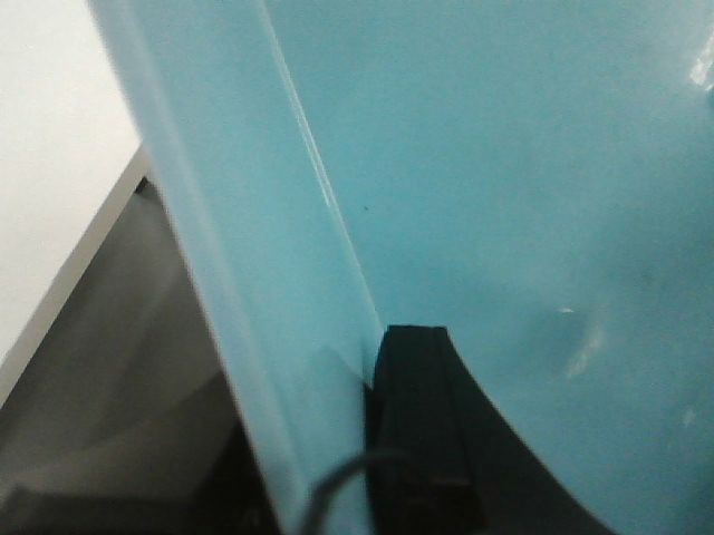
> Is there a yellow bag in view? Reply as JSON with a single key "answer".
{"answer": "no"}
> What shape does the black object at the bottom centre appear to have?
It looks like a wedge that is narrow and flat at the top and widens toward the bottom.
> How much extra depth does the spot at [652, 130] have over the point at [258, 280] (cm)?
5.9 centimetres.
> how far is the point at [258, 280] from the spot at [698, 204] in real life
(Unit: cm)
13.5 centimetres.
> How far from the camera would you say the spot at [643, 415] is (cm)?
16.0 centimetres.
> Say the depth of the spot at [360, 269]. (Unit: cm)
15.7 centimetres.
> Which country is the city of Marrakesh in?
Morocco
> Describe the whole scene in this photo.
A smooth light blue surface fills most of the view, with a thin pale line running down it at a slant. A dark, wedge-like object and some blurry dark shapes are at the bottom. On the left there is a white surface with a straight edge and a grey area beside it.
